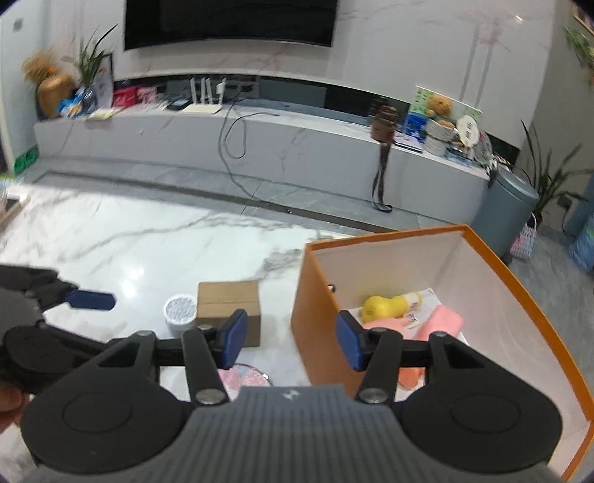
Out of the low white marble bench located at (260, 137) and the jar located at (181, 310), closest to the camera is the jar.
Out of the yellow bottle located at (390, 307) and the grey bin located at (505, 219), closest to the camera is the yellow bottle.
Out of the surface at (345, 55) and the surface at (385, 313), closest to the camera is the surface at (385, 313).
